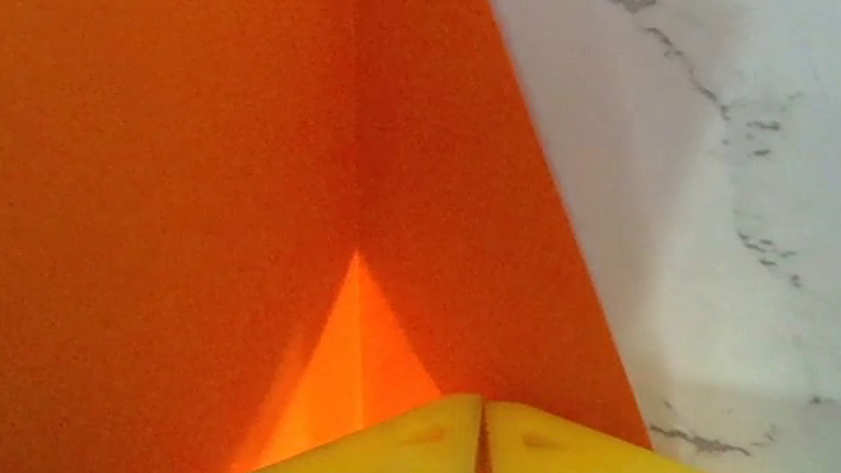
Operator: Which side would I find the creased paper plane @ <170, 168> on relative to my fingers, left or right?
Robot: left
